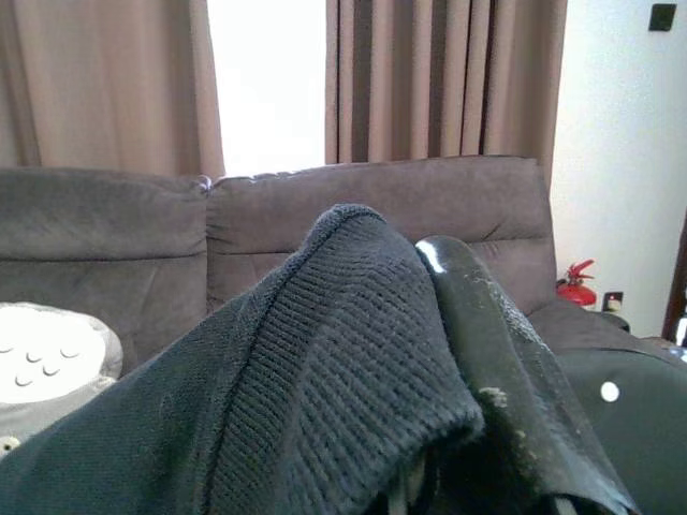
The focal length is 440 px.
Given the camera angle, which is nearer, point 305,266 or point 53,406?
point 305,266

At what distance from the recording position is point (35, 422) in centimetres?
69.0

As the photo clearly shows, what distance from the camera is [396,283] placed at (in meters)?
0.068

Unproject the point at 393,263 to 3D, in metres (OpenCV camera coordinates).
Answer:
(0.008, 0.002, 0.073)

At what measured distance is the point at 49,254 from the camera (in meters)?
0.911

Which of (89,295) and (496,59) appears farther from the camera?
(496,59)

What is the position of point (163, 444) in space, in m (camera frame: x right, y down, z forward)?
(-0.035, 0.037, 0.083)

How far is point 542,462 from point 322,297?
4.2 centimetres

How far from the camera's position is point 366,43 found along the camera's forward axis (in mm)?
1151

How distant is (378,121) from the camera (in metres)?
1.186

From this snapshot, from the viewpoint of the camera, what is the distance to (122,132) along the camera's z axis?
3.898 ft

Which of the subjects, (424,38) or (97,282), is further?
(424,38)

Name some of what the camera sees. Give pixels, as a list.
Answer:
- black knit cloth (321,376)

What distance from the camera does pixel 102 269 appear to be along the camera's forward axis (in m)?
0.926

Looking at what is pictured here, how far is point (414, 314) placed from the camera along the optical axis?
0.064 meters

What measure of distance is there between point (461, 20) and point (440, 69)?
0.125 metres

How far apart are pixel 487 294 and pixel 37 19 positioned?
4.590 feet

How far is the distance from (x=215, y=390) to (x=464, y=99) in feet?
4.155
